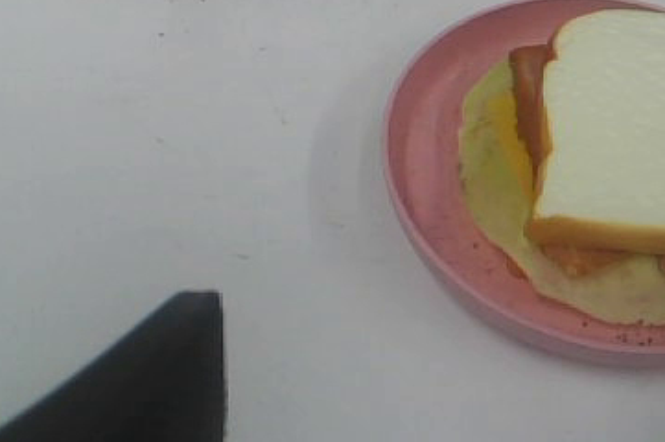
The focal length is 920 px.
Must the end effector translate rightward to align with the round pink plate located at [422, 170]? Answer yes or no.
no
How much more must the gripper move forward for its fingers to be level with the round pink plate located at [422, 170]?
295 mm ahead.
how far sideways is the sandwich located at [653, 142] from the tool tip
Looks like 89 mm to the right.
